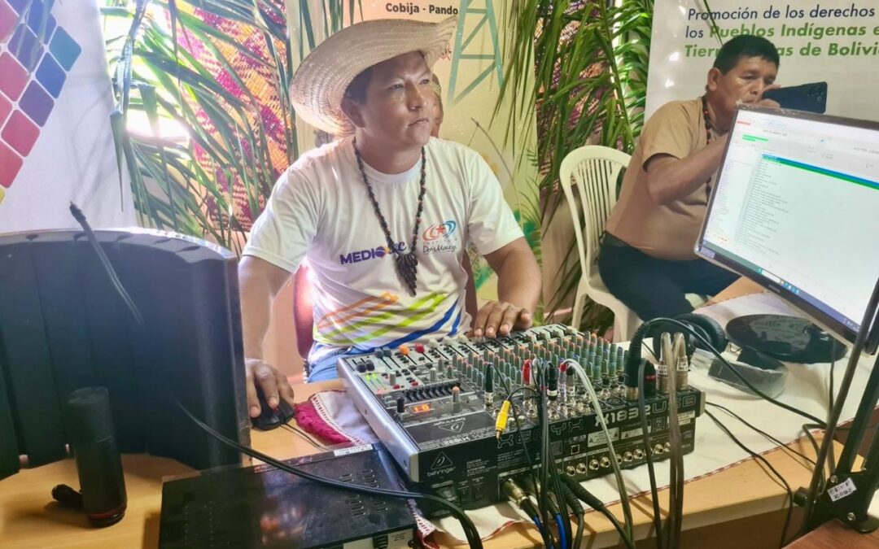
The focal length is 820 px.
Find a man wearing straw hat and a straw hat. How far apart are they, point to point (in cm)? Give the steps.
Man wearing straw hat: pixel (380, 211), depth: about 180.9 cm
Straw hat: pixel (355, 58), depth: about 173.8 cm
Gap in the image plane: about 32.3 cm
Depth gap = 180.9 - 173.8 = 7.1 cm
Total distance = sqrt(gap in the image plane^2 + depth gap^2) = sqrt(32.3^2 + 7.1^2) = 33.1 cm
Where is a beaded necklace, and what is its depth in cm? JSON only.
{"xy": [399, 256], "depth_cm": 180.3}
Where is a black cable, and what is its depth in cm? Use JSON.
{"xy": [338, 483], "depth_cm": 106.6}
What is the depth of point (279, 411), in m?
1.274
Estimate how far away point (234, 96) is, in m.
2.151
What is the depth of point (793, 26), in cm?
239.1
